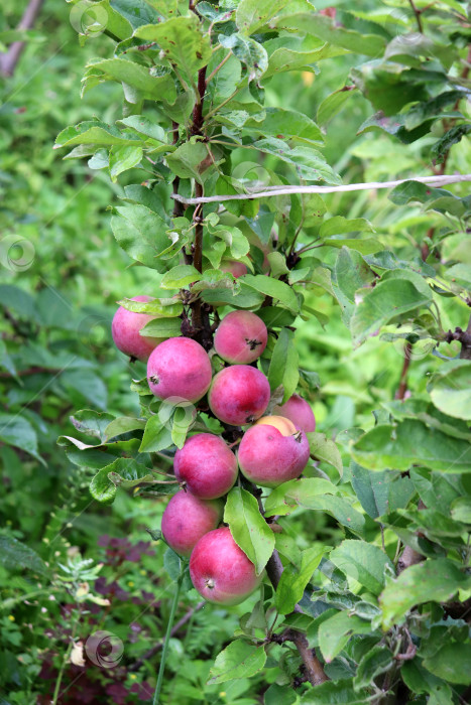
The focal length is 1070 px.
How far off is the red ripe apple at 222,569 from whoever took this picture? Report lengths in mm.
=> 963 millimetres
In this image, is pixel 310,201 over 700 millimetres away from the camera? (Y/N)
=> Y
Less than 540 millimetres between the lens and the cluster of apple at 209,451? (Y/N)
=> N
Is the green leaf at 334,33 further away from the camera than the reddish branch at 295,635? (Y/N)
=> N
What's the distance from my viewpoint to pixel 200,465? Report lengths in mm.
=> 980 millimetres
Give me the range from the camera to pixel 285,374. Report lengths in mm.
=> 1052 millimetres
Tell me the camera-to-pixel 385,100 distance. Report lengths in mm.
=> 844 millimetres
